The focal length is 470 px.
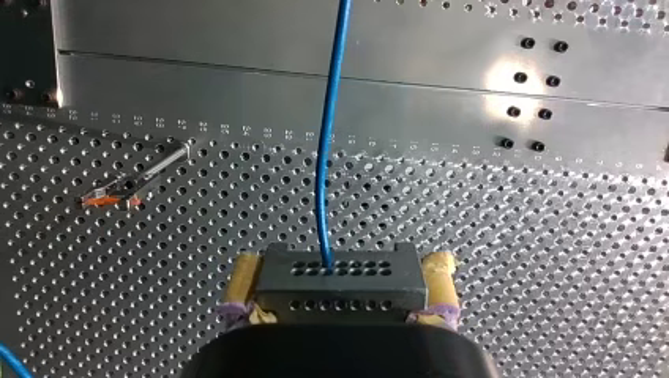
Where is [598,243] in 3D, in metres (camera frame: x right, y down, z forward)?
(0.268, 0.042, 0.487)

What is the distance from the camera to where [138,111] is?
1.441 ft

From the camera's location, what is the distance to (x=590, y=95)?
43.9cm

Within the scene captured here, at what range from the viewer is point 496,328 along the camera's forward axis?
516 millimetres

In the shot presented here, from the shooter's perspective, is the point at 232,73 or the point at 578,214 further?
the point at 578,214

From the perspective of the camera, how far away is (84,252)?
482 millimetres

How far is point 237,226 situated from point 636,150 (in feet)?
1.291

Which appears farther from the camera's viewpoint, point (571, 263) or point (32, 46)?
point (571, 263)

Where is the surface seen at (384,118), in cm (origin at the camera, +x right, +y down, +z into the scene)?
(4.5, -7.8, 44.4)

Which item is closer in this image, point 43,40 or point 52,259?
point 43,40

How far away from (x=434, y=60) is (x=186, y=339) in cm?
38.2

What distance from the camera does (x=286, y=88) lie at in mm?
435

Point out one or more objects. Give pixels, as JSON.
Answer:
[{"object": "dark grey connector block", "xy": [340, 279]}, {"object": "blue cable", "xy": [322, 158]}]

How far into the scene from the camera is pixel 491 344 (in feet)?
1.711

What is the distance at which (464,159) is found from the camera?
18.00 inches

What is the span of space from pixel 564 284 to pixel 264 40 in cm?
38.8

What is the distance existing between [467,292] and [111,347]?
388mm

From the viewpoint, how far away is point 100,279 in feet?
1.613
